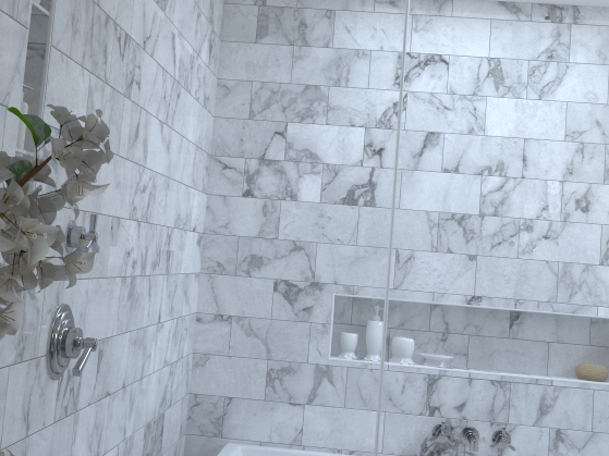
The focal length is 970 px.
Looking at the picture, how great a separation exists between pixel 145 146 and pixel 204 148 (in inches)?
32.0

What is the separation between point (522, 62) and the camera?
639 centimetres

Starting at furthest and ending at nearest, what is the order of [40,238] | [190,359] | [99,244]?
[190,359] → [99,244] → [40,238]

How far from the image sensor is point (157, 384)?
533 cm

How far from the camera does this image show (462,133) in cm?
624

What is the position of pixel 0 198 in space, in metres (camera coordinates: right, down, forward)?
(-0.35, -0.03, 1.12)

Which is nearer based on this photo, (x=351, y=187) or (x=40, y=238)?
(x=40, y=238)

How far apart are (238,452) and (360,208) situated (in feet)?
5.50

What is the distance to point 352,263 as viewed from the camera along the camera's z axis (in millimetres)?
5969

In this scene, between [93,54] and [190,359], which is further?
[190,359]

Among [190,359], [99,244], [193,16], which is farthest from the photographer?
[193,16]

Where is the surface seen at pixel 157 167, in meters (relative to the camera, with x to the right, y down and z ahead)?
(-0.87, -0.36, 5.67)

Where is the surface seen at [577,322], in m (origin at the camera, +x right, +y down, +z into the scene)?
(1.59, 0.55, 5.70)

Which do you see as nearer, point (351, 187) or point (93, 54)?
point (93, 54)

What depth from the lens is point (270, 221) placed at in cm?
620

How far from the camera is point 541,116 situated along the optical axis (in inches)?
245

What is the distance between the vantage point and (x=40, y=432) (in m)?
4.37

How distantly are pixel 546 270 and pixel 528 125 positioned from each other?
101 cm

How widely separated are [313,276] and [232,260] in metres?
0.54

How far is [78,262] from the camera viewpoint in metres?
1.22

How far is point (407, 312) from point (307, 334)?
62cm

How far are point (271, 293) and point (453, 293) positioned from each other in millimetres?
1104

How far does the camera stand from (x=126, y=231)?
5.27m
